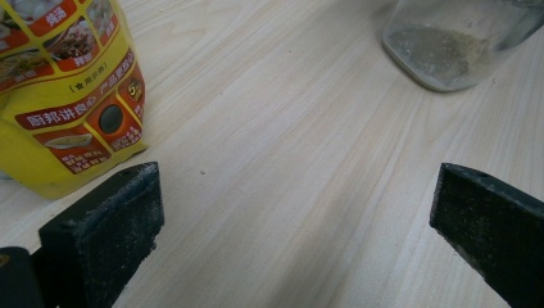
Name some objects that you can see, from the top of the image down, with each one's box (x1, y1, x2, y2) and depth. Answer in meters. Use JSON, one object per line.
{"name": "yellow seasoning bag", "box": [0, 0, 145, 199], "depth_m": 0.090}
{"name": "clear glass jar", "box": [382, 0, 544, 91], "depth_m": 0.174}

